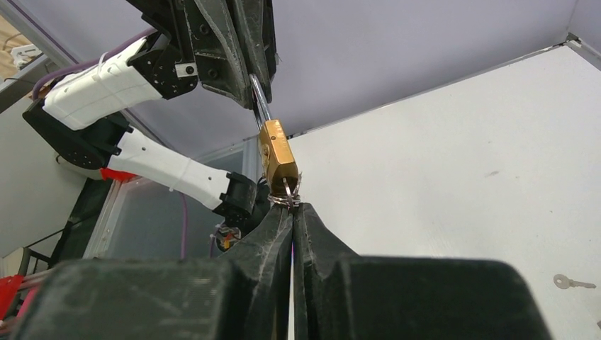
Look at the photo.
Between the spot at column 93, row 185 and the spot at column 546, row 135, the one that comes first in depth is the spot at column 546, row 135.
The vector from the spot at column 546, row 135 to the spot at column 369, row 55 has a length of 384 millimetres.
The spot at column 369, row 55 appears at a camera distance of 703 millimetres.
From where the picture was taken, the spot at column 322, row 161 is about 731 millimetres away.
